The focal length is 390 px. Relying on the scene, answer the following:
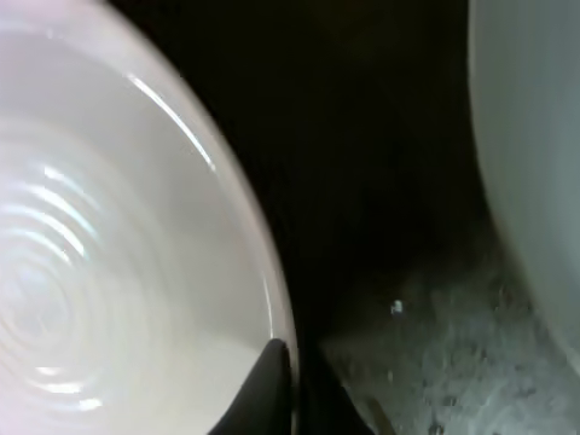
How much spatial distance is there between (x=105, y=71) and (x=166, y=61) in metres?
0.017

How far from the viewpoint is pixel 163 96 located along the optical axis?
0.100 metres

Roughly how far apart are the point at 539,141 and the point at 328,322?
64 millimetres

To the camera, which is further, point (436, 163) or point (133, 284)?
point (133, 284)

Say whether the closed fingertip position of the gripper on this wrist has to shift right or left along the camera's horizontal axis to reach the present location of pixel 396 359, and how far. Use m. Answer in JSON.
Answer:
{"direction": "right", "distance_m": 0.027}

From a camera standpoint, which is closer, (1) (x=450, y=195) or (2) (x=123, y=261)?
(1) (x=450, y=195)

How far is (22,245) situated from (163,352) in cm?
5.5

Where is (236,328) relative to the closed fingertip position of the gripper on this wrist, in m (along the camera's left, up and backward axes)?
(0.015, 0.005, -0.011)

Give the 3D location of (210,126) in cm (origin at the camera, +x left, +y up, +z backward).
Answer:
(2.0, 2.3, -9.9)

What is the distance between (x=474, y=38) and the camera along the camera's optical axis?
7.9 centimetres

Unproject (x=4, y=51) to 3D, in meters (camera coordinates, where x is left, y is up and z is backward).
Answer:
(0.080, 0.046, -0.109)

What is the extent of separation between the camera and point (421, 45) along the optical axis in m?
0.082

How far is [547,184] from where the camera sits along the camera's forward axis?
8.1 centimetres

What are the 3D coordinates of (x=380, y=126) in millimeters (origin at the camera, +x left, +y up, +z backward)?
(-20, 21, -88)

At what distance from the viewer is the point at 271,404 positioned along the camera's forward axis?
64 millimetres

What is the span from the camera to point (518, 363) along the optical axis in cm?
9.2

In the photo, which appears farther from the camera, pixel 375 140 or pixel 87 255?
pixel 87 255

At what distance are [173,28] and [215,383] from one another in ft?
0.313

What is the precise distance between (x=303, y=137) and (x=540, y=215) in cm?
5.5

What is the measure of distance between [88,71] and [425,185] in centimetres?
9.1

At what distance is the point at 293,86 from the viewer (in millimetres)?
92

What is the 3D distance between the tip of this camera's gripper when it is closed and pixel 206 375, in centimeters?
3.1

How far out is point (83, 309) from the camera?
11.8 centimetres

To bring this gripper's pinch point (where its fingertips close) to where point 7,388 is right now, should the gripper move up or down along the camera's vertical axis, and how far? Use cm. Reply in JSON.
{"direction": "down", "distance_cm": 2.4}

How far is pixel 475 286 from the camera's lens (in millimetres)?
90
